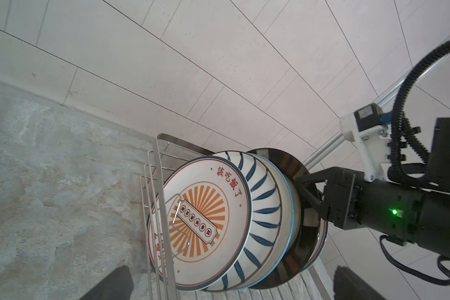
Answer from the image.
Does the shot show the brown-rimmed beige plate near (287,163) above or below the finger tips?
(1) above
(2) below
(1)
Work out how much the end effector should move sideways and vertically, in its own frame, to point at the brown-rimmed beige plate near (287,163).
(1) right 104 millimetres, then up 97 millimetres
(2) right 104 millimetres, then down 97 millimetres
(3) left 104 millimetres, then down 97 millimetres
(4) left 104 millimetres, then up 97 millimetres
(2)
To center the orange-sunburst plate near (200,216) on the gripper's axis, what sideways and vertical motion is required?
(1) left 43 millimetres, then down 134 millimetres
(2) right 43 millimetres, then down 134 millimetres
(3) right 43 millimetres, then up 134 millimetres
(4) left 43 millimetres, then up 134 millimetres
(1)
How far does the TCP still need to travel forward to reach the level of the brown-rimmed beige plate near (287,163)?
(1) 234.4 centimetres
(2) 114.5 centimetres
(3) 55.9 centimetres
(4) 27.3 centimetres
(4)
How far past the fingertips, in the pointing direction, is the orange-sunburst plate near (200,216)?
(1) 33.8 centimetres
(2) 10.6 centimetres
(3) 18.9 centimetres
(3)
